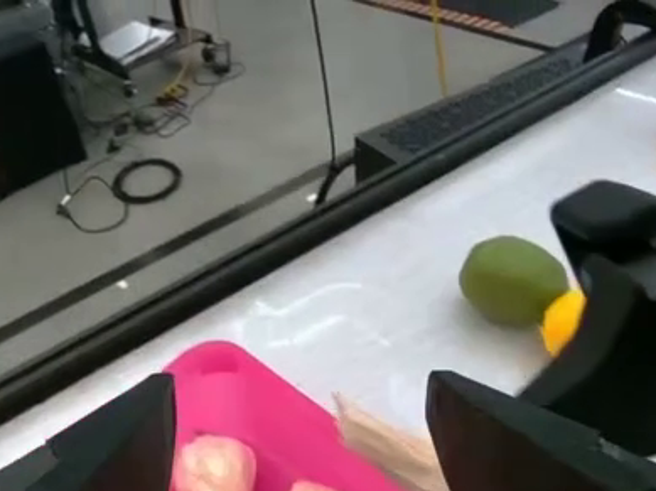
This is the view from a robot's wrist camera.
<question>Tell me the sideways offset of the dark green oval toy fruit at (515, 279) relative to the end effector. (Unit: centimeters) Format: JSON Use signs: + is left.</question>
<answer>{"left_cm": -14.1}</answer>
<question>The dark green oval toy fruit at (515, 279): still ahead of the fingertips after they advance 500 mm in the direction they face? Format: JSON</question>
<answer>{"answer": false}</answer>
